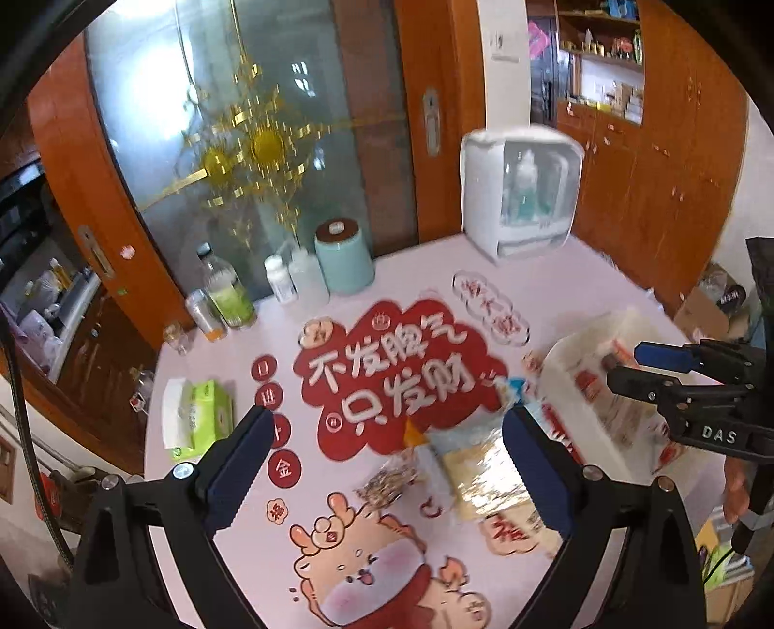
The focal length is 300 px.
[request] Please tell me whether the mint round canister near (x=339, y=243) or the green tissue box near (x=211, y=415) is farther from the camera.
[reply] The mint round canister sits farther back.
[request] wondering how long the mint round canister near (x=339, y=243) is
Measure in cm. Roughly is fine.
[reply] About 16 centimeters.
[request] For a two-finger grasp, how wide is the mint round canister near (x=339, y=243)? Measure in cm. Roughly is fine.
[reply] 10 centimeters, roughly.
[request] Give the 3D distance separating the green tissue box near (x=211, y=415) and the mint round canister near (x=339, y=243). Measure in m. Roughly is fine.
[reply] It's about 0.38 meters.
